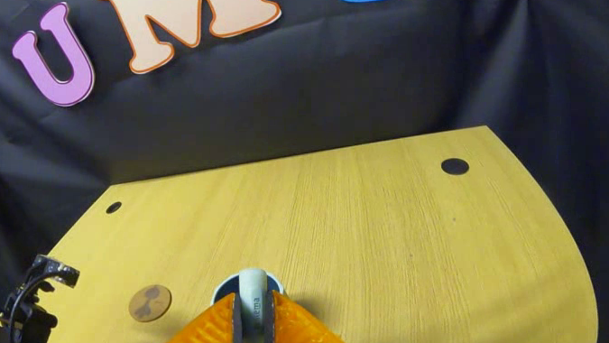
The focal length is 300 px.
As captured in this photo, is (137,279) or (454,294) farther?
(137,279)

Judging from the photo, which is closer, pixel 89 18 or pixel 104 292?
pixel 104 292

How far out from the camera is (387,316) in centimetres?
29.4

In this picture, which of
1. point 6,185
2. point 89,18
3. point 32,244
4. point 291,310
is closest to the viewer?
point 291,310

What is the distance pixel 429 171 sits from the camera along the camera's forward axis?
0.52 m

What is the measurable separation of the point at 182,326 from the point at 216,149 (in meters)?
0.49

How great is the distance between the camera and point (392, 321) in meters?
0.28

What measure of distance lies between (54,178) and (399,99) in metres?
1.08

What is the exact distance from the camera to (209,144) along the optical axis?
68.9 centimetres

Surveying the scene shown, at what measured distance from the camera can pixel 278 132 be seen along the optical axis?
0.67 meters

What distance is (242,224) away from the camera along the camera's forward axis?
0.52 meters

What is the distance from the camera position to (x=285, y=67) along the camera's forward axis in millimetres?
581

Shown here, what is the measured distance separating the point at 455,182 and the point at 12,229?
1525 mm

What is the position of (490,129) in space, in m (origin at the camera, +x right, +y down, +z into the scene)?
(0.488, -0.121, 0.632)

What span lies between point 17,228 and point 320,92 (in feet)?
4.36

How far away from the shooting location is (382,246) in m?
0.40

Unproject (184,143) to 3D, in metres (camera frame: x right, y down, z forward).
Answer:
(-0.300, -0.083, 0.685)

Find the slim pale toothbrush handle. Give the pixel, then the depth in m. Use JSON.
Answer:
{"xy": [253, 298], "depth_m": 0.130}

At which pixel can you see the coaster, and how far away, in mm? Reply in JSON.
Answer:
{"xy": [150, 302], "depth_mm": 375}
